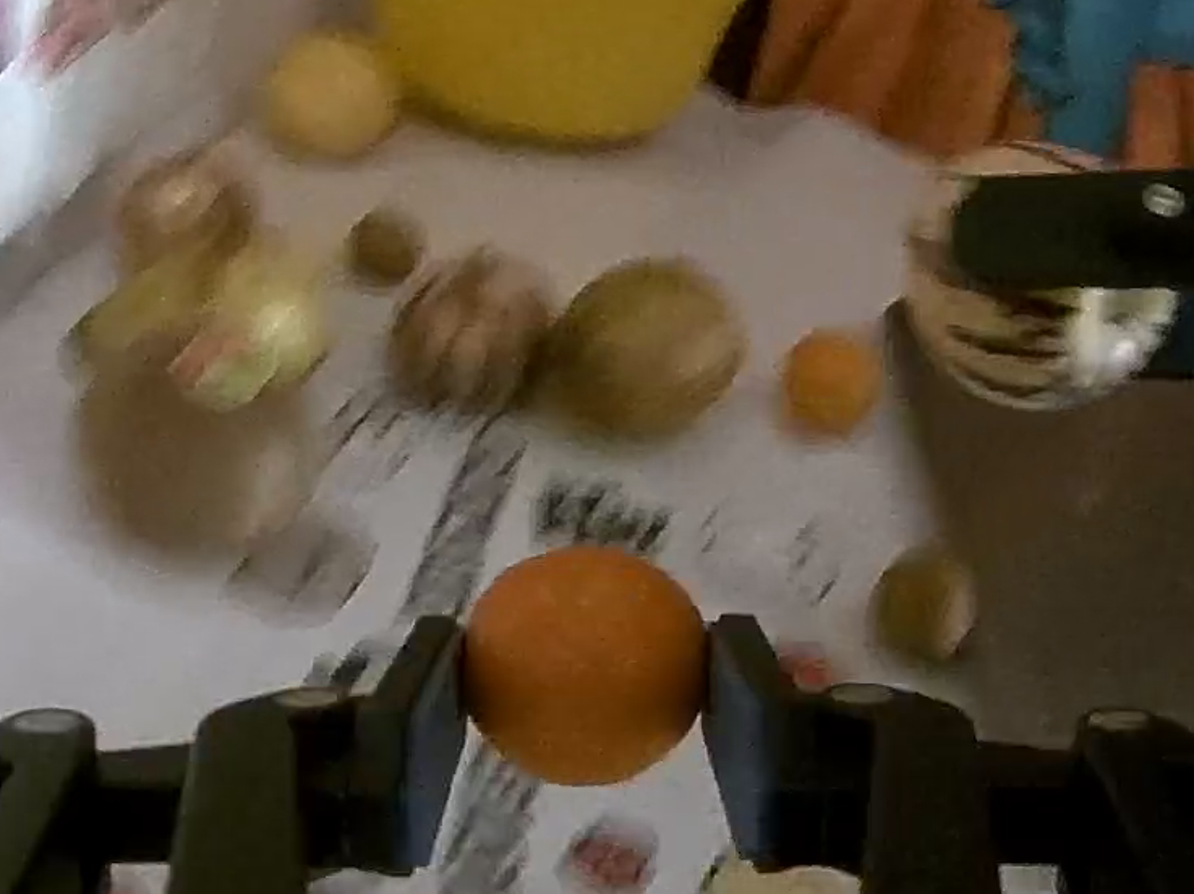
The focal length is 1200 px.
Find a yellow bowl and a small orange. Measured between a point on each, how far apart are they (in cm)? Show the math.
Yellow bowl: pixel (512, 39), depth ≈ 53.0 cm
Small orange: pixel (585, 647), depth ≈ 13.8 cm
Offset across the image ≈ 17.9 cm
Depth offset = 53.0 - 13.8 = 39.2 cm
Total distance = sqrt(offset across the image^2 + depth offset^2) = sqrt(17.9^2 + 39.2^2) = 43.1 cm
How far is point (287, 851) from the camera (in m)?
0.080
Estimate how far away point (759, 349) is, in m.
0.446
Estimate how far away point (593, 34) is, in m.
0.528
